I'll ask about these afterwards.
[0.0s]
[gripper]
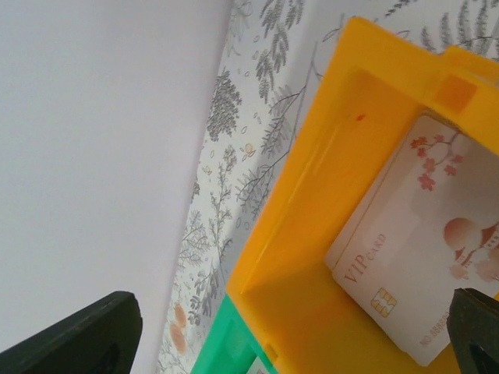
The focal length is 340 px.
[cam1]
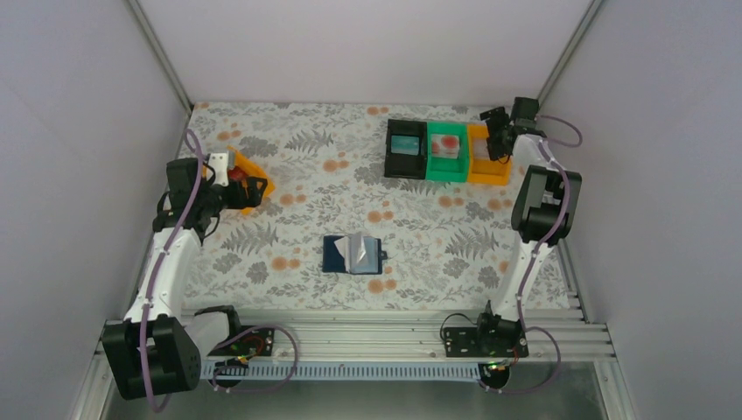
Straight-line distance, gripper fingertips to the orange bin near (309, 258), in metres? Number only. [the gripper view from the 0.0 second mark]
0.057
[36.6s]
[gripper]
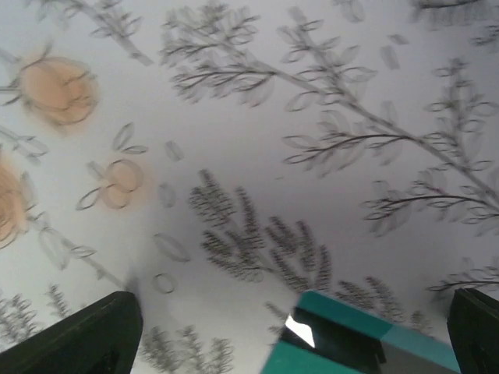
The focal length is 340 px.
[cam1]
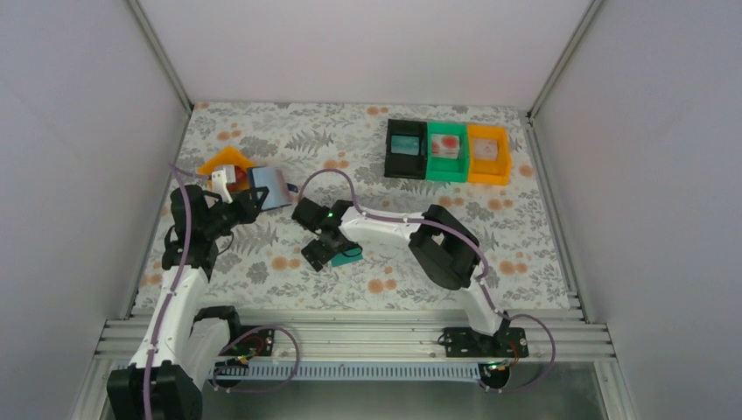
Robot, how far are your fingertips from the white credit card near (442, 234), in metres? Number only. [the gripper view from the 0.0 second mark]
0.061
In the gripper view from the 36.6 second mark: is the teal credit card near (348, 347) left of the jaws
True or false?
false
